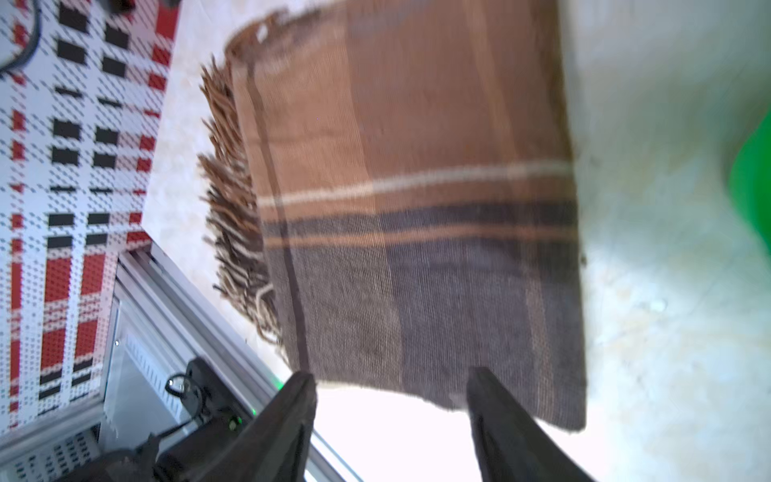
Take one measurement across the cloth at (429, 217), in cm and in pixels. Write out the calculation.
Physical span ≈ 21.2 cm
Endpoints: (262, 235), (576, 203)
Span in the image = √((576 − 262)² + (235 − 203)²) = 316 px
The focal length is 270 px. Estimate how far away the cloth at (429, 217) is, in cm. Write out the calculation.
Depth = focal length × physical span ÷ span in the image = 270 × 21.2 ÷ 316 = 18.1 cm
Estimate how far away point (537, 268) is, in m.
0.147
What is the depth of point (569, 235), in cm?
14.1
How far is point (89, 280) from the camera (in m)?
0.396
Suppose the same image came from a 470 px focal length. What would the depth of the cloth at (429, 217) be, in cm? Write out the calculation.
Depth = focal length × physical span ÷ span in the image = 470 × 21.2 ÷ 316 = 31.5 cm
